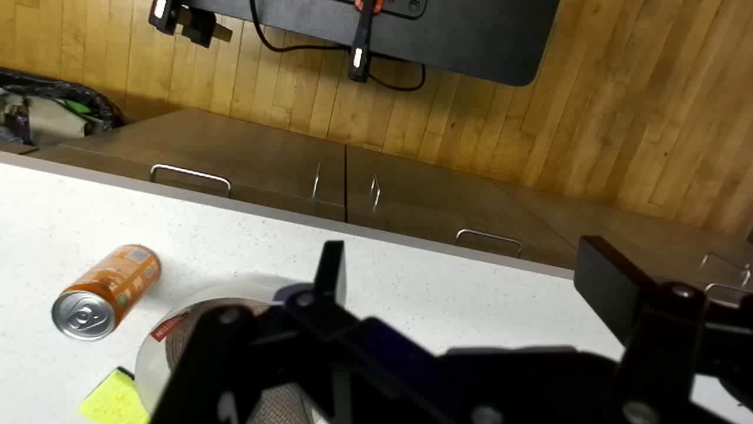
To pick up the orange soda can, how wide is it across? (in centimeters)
5.6 cm
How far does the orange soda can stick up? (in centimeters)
10.5 cm
